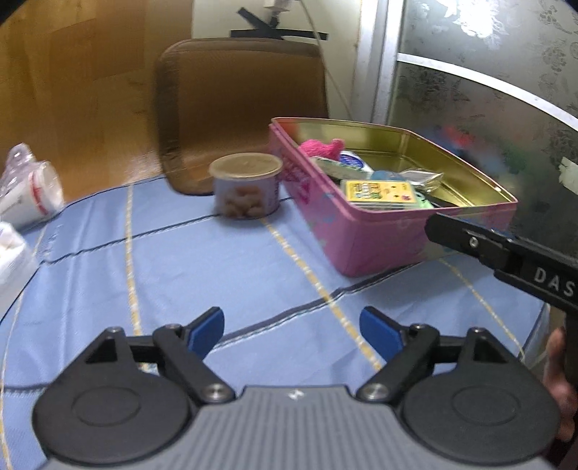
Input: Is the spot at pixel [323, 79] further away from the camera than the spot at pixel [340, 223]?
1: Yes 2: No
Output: 1
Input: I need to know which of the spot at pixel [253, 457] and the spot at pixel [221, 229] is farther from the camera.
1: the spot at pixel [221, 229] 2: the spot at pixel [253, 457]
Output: 1
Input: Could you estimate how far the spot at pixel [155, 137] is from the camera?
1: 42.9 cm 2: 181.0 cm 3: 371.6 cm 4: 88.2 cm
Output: 1
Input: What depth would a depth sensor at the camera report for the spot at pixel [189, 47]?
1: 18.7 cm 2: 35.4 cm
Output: 2
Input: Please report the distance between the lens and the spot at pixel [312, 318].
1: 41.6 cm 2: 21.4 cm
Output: 2
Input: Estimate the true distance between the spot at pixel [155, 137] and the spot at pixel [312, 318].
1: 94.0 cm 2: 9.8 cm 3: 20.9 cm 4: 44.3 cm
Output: 4
